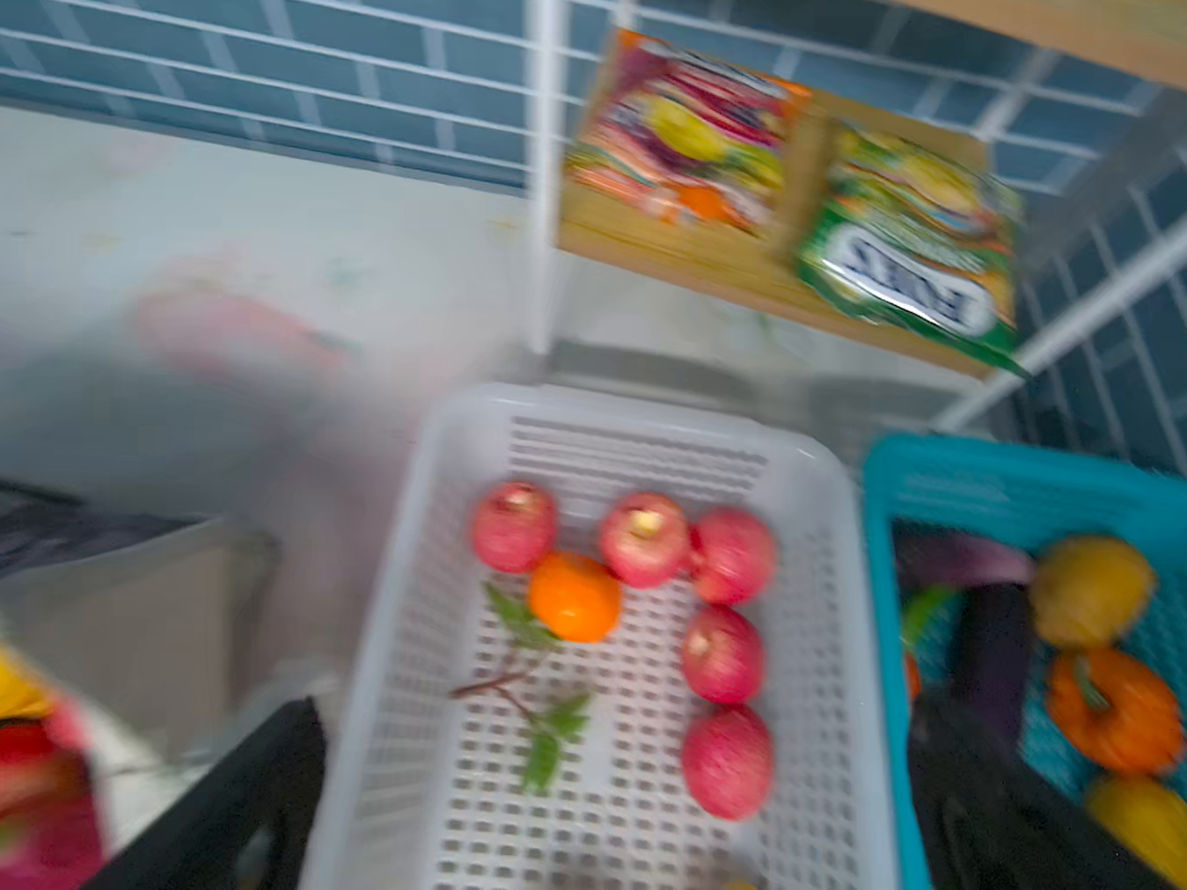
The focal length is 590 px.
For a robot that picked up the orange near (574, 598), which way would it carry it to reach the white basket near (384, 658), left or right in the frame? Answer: left
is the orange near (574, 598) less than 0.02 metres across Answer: no
